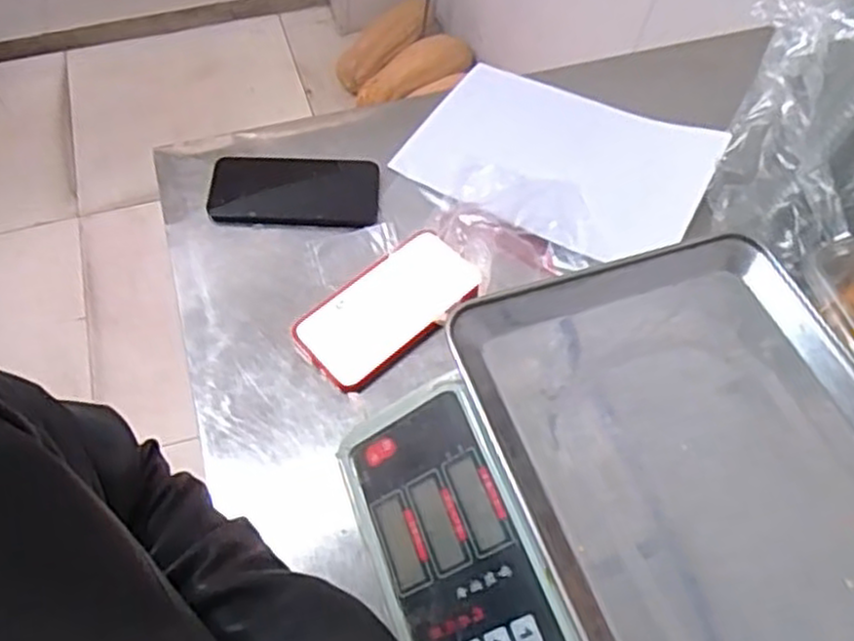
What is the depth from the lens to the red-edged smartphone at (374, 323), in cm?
61.8
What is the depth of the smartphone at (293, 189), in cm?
70.3
